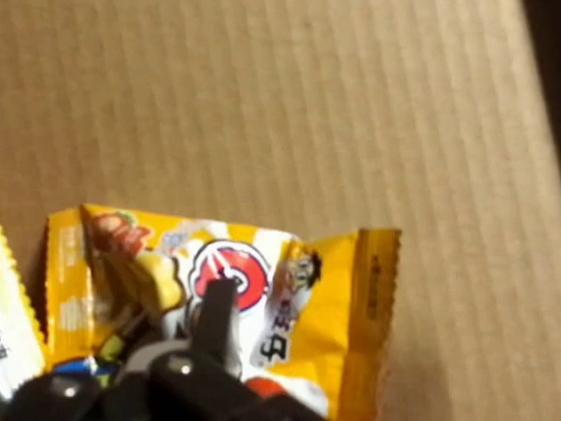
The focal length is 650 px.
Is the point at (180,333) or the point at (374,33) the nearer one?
the point at (180,333)
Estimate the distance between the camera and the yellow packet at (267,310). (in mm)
180 mm
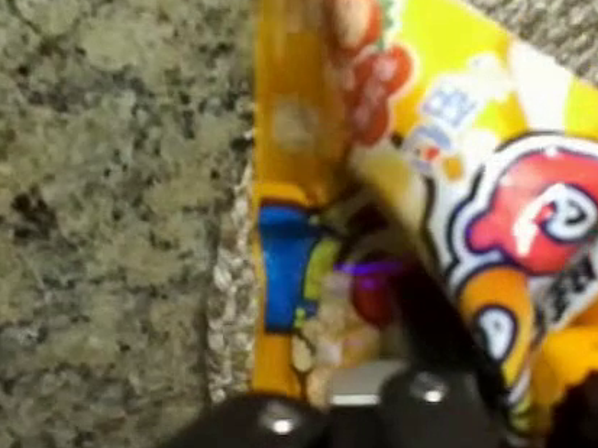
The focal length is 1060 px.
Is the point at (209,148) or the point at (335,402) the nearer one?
the point at (335,402)
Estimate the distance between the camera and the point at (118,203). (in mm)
287 mm
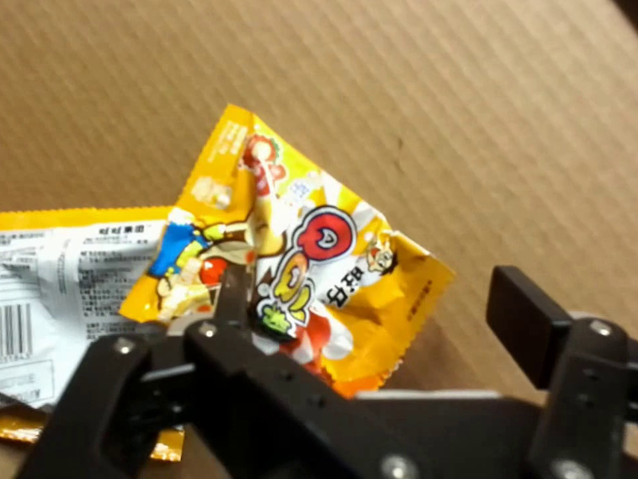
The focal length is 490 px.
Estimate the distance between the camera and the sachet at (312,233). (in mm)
174 mm
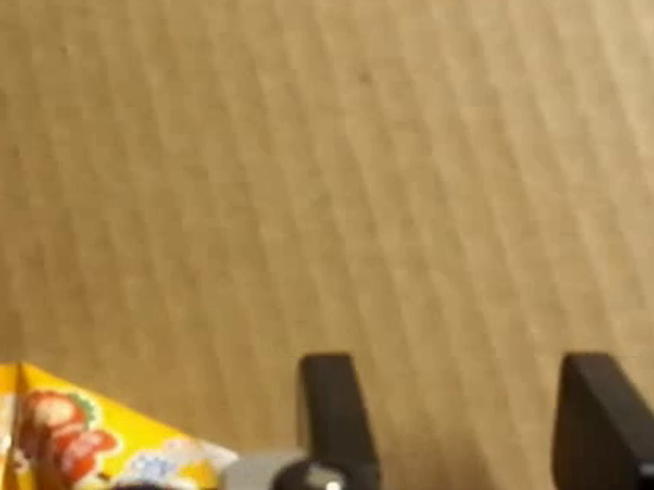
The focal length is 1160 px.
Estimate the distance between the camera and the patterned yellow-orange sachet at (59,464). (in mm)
180 mm
